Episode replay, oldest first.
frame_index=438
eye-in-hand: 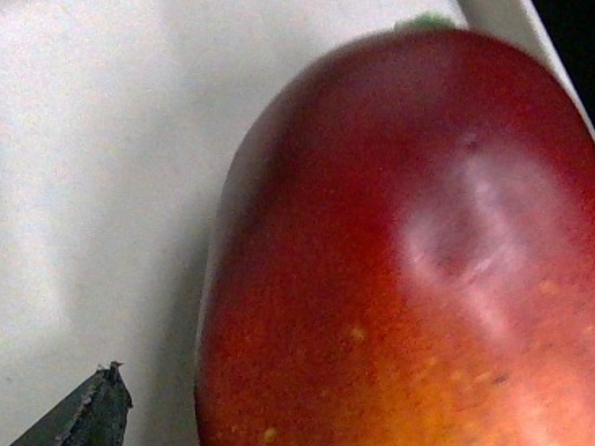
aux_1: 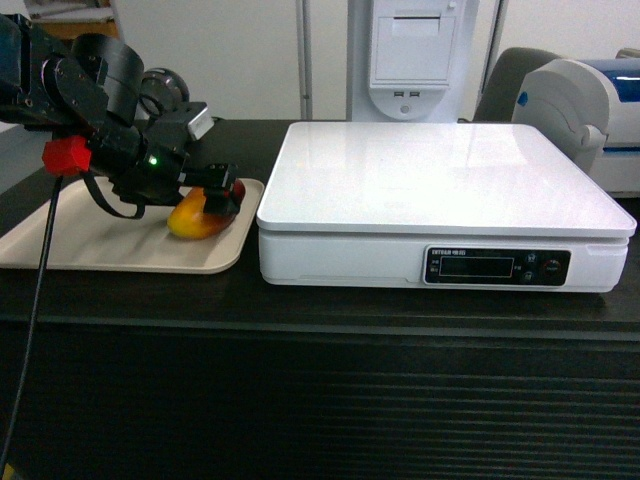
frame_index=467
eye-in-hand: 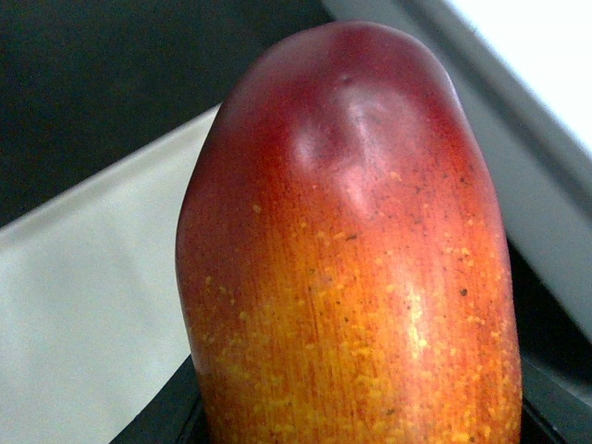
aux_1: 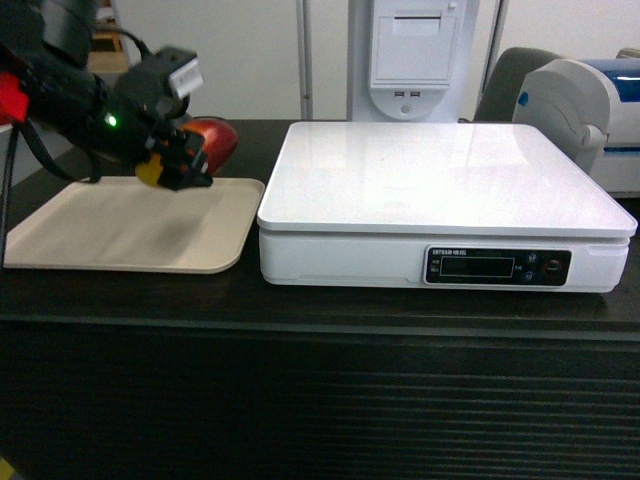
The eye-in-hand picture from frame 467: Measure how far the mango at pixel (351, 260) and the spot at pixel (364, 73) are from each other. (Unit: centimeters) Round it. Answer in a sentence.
The vector from the mango at pixel (351, 260) to the spot at pixel (364, 73) has a length of 3 centimeters.
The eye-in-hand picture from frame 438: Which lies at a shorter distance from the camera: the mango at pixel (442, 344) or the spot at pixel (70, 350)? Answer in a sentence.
Checking the mango at pixel (442, 344) against the spot at pixel (70, 350), the one with less depth is the mango at pixel (442, 344).
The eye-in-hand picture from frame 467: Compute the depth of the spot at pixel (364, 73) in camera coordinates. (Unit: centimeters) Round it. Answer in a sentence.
Looking through the camera, the spot at pixel (364, 73) is about 6 centimeters away.
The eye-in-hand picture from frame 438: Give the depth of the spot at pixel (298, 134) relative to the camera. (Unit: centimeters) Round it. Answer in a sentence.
From the lens, the spot at pixel (298, 134) is about 8 centimeters away.
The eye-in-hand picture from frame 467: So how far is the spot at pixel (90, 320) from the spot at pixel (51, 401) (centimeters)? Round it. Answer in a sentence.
The vector from the spot at pixel (90, 320) to the spot at pixel (51, 401) has a length of 4 centimeters.
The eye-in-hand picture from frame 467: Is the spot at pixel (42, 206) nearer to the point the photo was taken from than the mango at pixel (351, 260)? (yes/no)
no
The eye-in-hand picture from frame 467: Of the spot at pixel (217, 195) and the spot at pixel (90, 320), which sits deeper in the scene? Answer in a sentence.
Comparing how far the spot at pixel (217, 195) and the spot at pixel (90, 320) are from the camera, the farther is the spot at pixel (90, 320).
